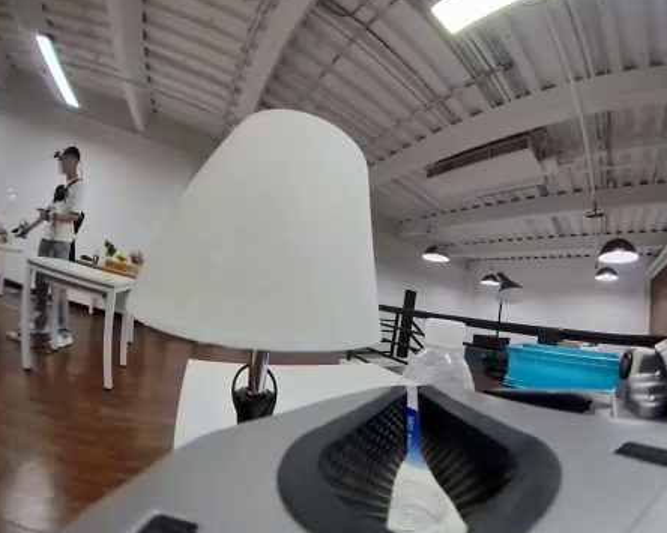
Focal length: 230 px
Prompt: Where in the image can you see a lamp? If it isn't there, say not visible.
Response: (259, 234)

